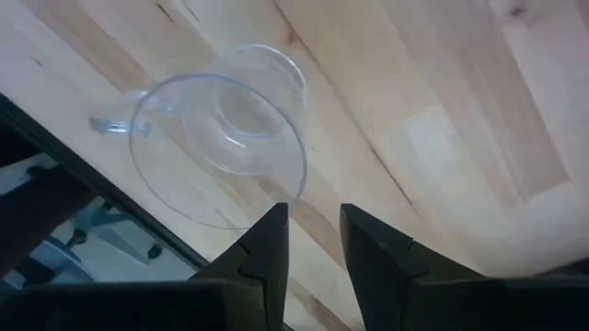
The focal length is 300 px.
Estimate the distance between the camera and pixel 327,55. Report lengths in centimetres.
Answer:
Estimated at 17.7 cm.
Find the distance between pixel 267,241 and the camera. Report lengths in centimetres.
Answer:
That's 7.4 cm.
Distance from pixel 247,81 to pixel 213,59, in centimetres?
Answer:
Looks like 2.4 cm.
Which object, pixel 213,59 or pixel 340,290, has more distance to the camera?
Answer:
Farther: pixel 340,290
From where this photo was taken, how far away is pixel 392,272, in centimetres?
Answer:
The camera is 6.8 cm from pixel 392,272.
Judging from the image, how far is pixel 392,272 from pixel 327,55, in centimetres?
Answer:
Roughly 14.0 cm in a straight line.
Estimate the camera's range to pixel 247,81. Report lengths in centimetres.
Answer:
18.7 cm.
